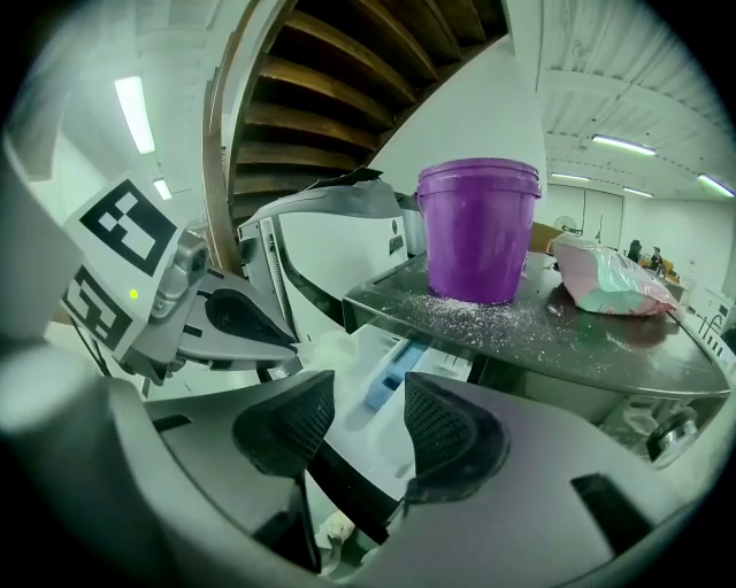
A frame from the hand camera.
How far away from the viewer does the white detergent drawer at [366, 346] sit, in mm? 247
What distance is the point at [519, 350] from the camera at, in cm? 11.9
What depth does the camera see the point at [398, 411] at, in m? 0.146
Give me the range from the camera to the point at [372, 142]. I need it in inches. 52.5
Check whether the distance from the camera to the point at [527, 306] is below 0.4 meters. yes
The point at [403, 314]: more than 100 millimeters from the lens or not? yes
